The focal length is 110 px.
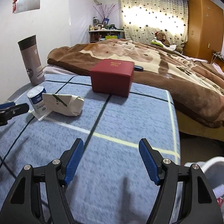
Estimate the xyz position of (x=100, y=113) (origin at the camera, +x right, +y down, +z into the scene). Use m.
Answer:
(-0.025, 0.002, 0.226)

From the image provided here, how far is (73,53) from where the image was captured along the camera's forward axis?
2.091 ft

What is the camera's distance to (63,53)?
0.62m

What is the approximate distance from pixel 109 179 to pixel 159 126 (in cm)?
13.8

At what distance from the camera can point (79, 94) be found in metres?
0.28

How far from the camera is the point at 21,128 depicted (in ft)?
0.61

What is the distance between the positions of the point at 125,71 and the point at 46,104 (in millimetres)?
200

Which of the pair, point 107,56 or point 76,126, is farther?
point 107,56

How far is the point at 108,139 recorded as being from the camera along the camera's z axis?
0.591 feet

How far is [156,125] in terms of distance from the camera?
0.662 feet

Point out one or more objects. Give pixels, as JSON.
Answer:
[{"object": "white bin", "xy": [223, 180]}]

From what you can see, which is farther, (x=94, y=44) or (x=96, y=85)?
(x=94, y=44)

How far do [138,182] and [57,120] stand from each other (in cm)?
19.7

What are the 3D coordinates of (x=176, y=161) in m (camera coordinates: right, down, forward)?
(0.112, 0.084, 0.144)

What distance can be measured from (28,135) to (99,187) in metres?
0.18

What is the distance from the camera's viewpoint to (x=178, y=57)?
3.269 ft

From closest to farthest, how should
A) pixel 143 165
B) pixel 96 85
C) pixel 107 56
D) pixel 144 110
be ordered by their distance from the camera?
pixel 143 165 < pixel 144 110 < pixel 96 85 < pixel 107 56

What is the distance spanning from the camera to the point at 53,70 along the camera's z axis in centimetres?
49.8
